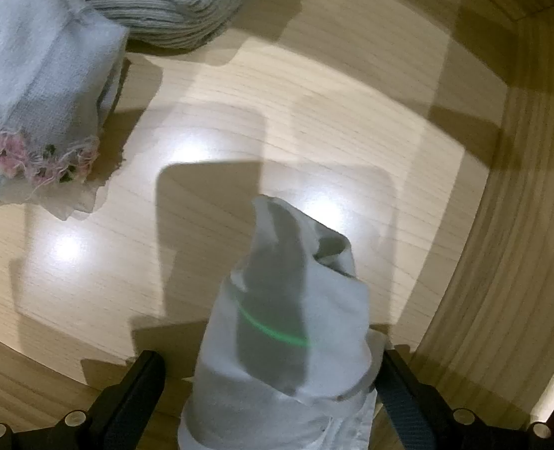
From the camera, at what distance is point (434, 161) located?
0.099 meters

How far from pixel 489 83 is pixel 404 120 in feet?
0.179

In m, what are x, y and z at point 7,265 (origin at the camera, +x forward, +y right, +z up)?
(0.082, -0.101, -0.011)

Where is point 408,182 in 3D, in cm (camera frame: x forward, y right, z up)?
(9.8, 4.5, 1.6)

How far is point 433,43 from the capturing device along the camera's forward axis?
0.094 m

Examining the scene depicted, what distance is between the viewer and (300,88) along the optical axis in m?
0.091

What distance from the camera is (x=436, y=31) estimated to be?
9.4 cm

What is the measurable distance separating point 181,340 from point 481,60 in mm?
166

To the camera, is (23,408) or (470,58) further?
(470,58)

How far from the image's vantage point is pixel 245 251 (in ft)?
0.308

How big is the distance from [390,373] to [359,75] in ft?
0.320

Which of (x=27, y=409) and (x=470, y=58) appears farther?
(x=470, y=58)

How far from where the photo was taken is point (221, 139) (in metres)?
0.089

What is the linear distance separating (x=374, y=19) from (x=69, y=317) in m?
0.153

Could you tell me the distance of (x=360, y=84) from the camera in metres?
0.093

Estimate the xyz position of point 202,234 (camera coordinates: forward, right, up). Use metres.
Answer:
(0.092, -0.023, -0.003)

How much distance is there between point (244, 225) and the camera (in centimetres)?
9.3

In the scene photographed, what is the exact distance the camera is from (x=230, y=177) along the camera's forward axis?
9.1cm

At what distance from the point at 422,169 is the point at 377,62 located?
4.1 cm

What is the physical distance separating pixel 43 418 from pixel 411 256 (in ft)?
0.508
